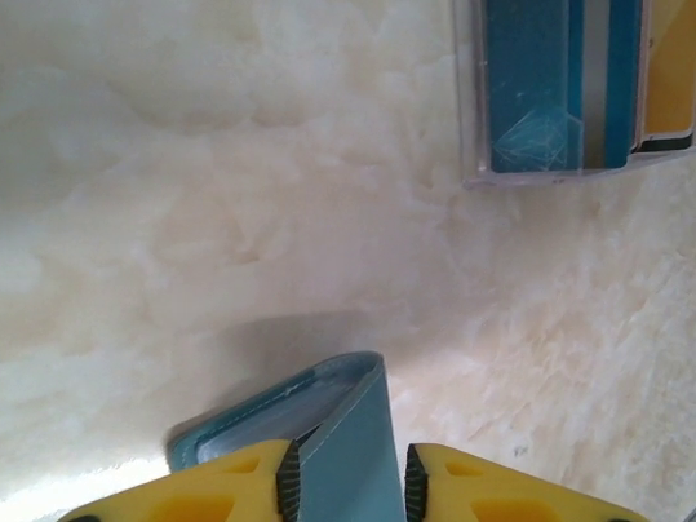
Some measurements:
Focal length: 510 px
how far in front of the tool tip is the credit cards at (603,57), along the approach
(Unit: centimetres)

~14.3 centimetres

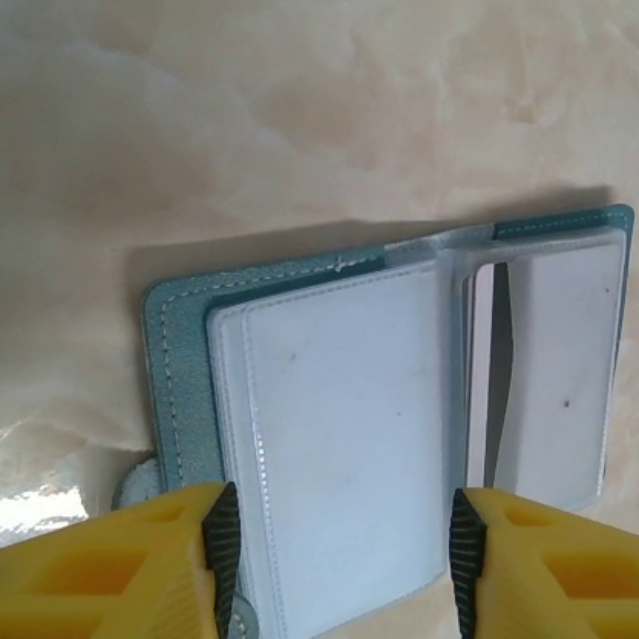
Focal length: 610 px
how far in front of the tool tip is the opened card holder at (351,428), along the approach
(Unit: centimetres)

~5.0 centimetres

